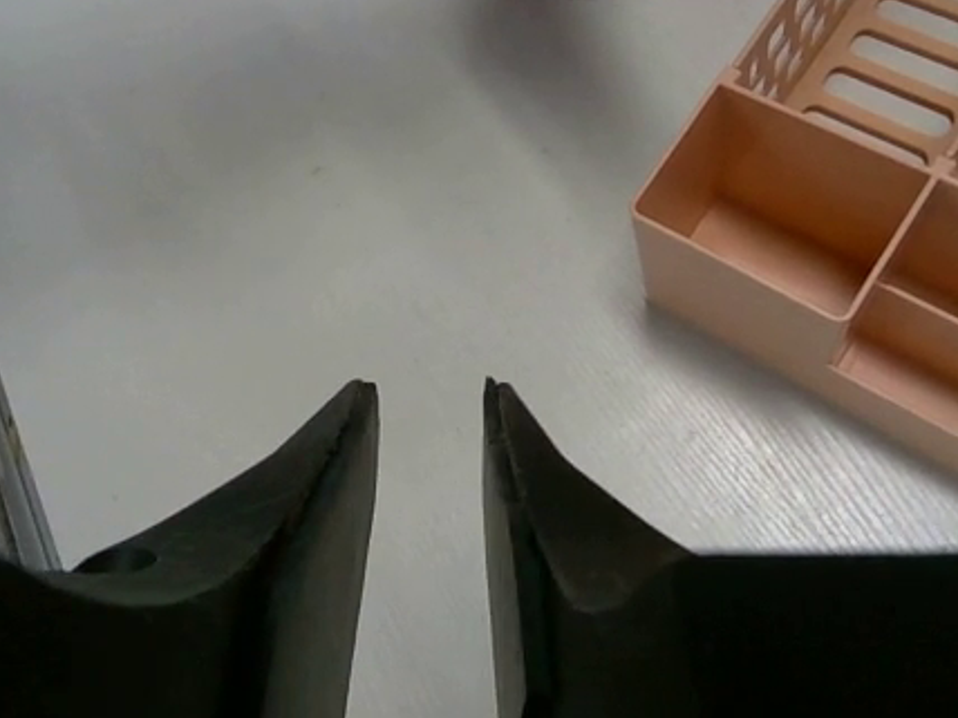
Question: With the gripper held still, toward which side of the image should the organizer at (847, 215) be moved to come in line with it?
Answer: left

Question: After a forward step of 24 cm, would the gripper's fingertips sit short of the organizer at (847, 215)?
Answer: no

